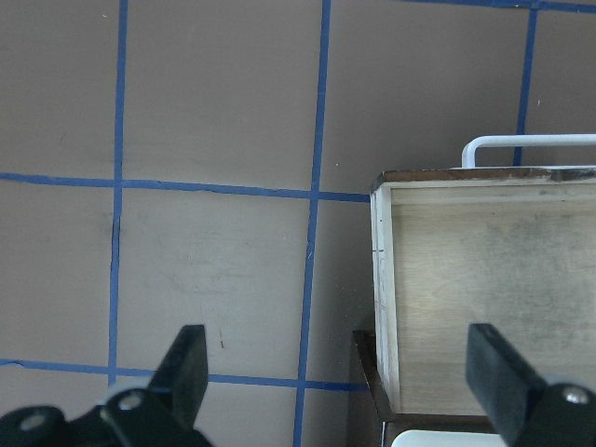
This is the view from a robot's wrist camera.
point (74, 183) further than 280 mm from cam
yes
In three-dimensional space, how far apart are point (335, 215) and point (107, 113) in mm?
300 mm
So how far is point (270, 427) from point (274, 261) in mm?
212 mm
